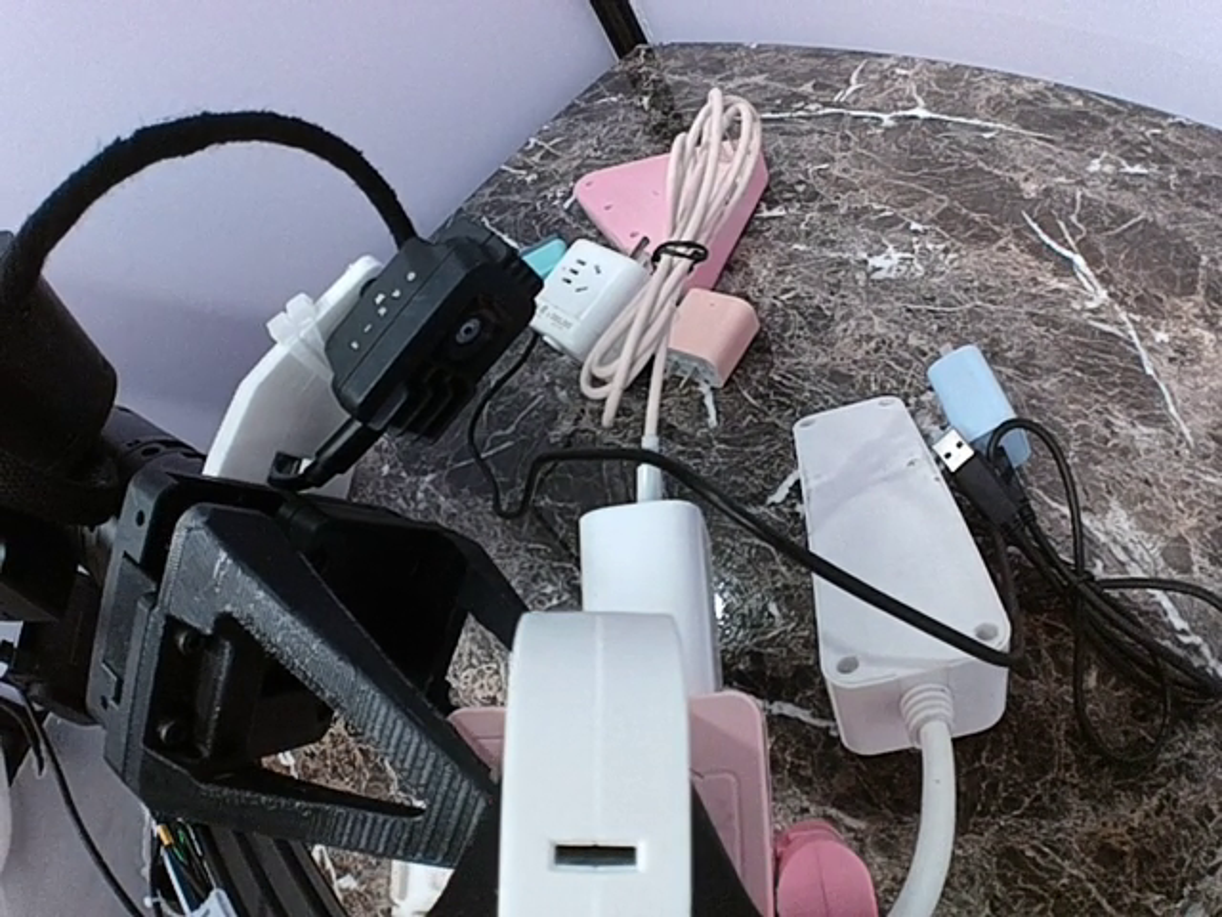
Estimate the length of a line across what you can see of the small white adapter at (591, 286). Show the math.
Actual span ≈ 6.0 cm
Endpoints: (548, 343), (618, 252)
Span in the image = √((618 − 548)² + (343 − 252)²) = 115 px
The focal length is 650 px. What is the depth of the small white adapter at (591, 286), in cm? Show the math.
Distance = focal length × actual span ÷ span in the image = 650 × 6.0 ÷ 115 = 33.9 cm
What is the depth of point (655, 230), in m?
0.38
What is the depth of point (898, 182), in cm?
36.1
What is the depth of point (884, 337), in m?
0.31
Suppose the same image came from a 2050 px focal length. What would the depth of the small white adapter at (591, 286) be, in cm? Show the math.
Distance = focal length × actual span ÷ span in the image = 2050 × 6.0 ÷ 115 = 107.0 cm
